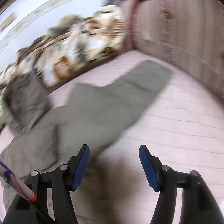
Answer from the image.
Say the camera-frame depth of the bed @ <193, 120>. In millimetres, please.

195 mm from the camera.

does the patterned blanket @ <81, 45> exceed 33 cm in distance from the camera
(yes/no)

yes

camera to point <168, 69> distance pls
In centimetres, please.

30.5 cm, roughly.

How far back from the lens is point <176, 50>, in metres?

Estimated at 0.289 m.

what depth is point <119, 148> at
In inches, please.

8.6 in or so.

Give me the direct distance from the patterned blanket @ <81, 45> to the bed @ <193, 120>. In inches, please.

Just about 20.9 in.

